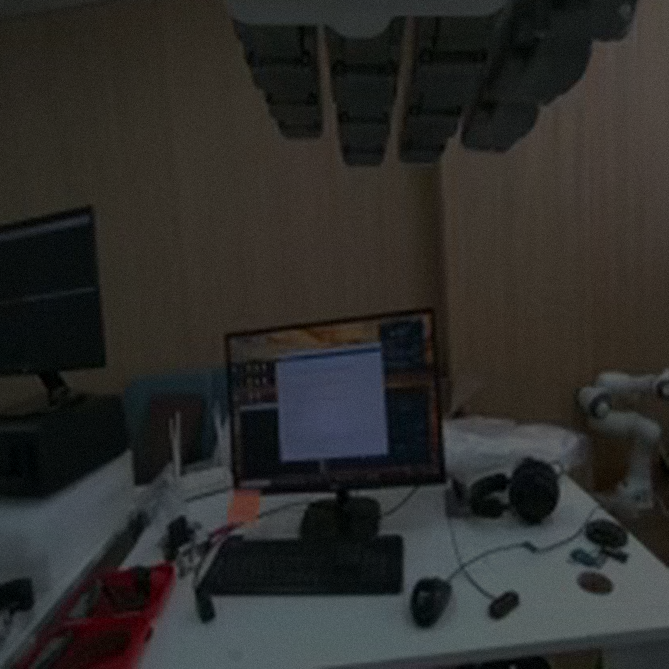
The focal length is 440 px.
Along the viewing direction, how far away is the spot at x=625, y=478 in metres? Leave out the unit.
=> 2.54
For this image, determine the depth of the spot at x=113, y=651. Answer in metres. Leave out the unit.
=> 0.79
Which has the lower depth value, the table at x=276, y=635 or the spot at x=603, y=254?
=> table at x=276, y=635
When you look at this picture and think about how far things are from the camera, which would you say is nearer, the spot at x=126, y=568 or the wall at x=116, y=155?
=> spot at x=126, y=568
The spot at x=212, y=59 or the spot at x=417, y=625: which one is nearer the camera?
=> spot at x=417, y=625
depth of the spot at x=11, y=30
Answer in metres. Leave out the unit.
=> 2.55
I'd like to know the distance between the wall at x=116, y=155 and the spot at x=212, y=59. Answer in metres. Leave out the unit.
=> 0.71
